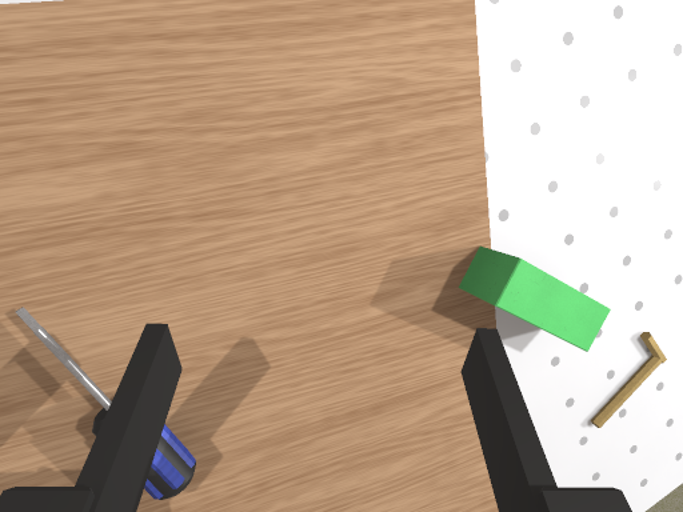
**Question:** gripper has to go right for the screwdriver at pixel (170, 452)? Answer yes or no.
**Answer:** No.

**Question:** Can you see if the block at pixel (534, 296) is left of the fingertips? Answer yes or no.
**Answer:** No.

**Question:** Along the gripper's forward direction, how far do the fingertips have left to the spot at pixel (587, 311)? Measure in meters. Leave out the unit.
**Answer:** 0.066

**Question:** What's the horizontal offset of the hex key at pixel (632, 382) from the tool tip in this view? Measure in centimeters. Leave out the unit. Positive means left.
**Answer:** -19.0

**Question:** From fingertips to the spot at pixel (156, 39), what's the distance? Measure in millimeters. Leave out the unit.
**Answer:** 135

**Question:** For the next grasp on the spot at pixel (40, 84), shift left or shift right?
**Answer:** left

